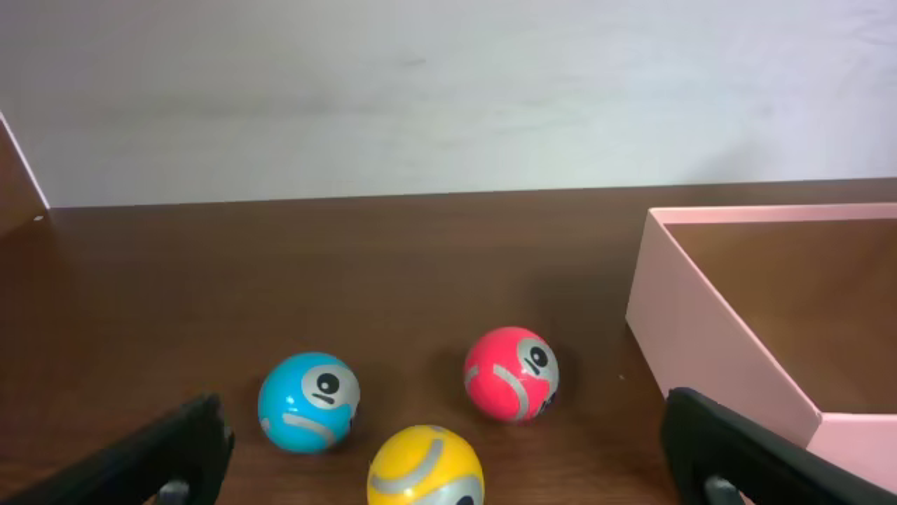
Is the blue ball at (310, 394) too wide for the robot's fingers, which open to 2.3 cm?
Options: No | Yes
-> Yes
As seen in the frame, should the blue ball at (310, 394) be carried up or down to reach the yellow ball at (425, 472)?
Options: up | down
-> down
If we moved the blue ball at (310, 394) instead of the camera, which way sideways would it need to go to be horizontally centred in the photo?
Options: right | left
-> right
